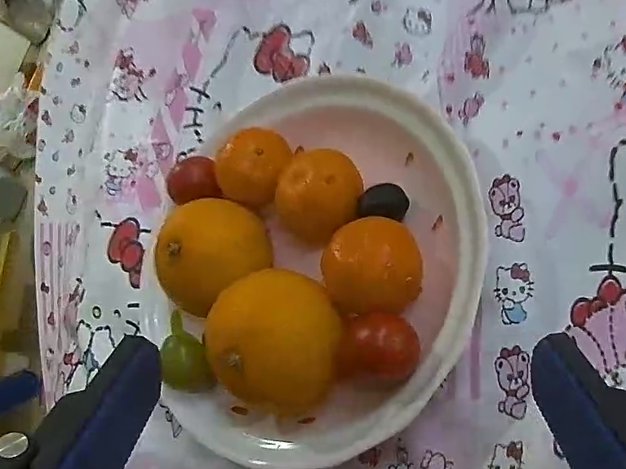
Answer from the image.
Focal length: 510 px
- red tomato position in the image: (379, 348)
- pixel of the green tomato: (184, 360)
